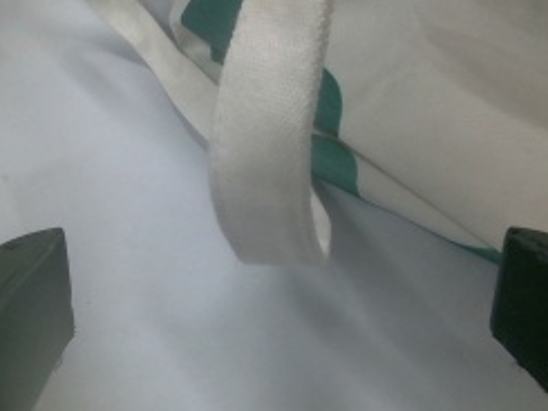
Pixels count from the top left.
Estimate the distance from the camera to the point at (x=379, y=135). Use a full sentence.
The distance between the lens and the point at (x=379, y=135) is 189mm.
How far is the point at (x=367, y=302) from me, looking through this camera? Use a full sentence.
The photo places the point at (x=367, y=302) at a depth of 193mm.
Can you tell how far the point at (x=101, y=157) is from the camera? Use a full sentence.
In this image, the depth of the point at (x=101, y=157) is roughly 243mm.
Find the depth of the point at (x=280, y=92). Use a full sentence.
Looking through the camera, the point at (x=280, y=92) is about 91mm away.
